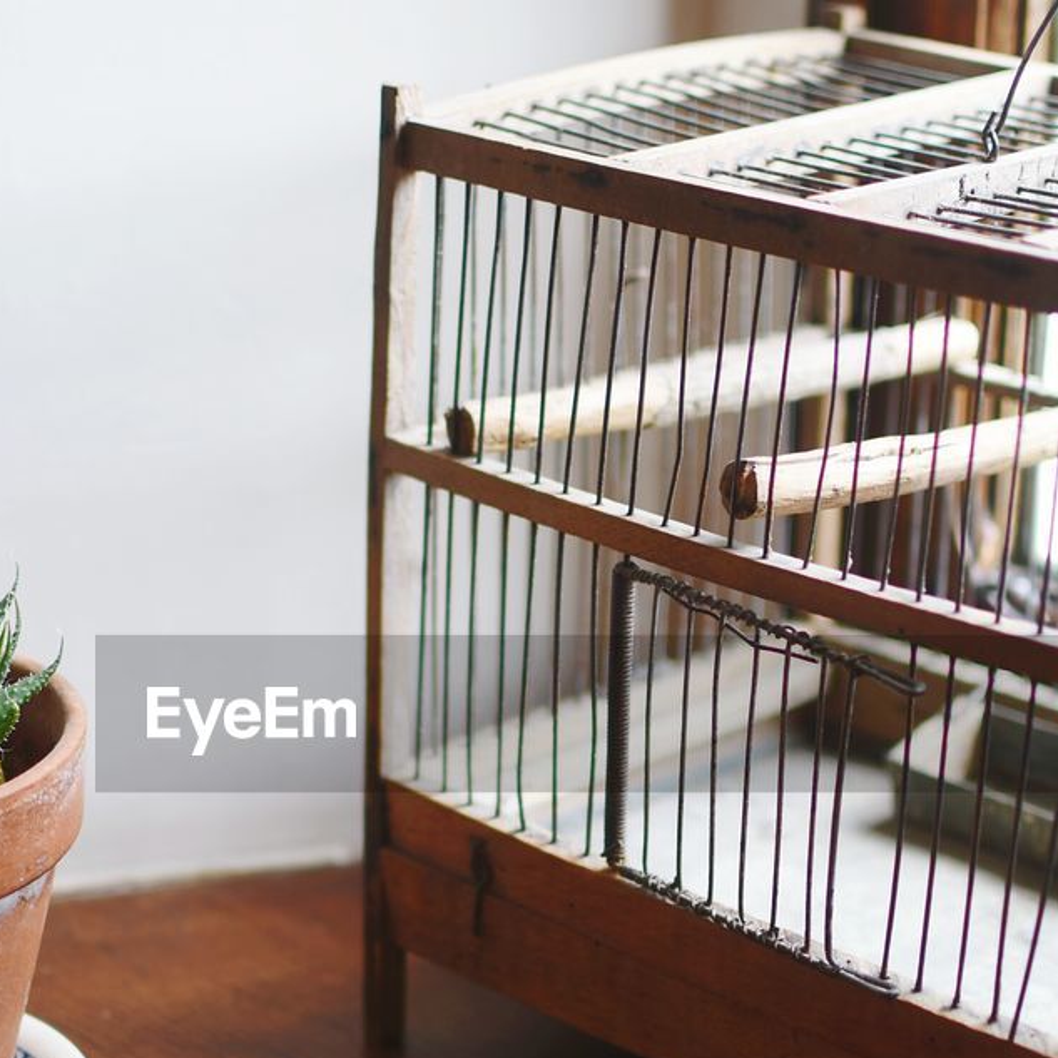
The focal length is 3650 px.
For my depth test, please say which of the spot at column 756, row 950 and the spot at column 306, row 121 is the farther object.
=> the spot at column 306, row 121
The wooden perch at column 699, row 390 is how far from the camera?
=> about 1043 mm
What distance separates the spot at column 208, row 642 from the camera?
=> about 1162 mm
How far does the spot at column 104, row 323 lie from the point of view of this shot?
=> about 1107 mm
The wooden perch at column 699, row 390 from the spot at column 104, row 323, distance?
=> about 188 mm
